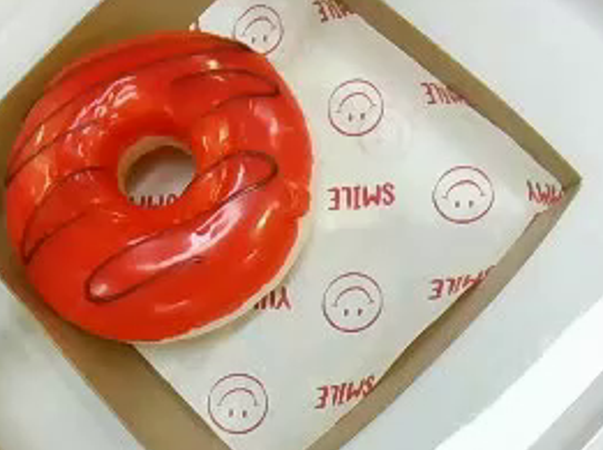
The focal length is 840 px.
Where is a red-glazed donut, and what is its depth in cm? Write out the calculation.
Pixel: (137, 275)
Opposite edges: (158, 35), (158, 340)
Size in pixels = 340 − 35 = 305 px
Actual size ≈ 8.8 cm
Distance = focal length × actual size ÷ size in pixels = 840 × 8.8 ÷ 305 = 24.2 cm
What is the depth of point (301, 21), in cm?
25.6
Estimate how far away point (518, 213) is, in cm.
23.3
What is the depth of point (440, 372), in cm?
23.3
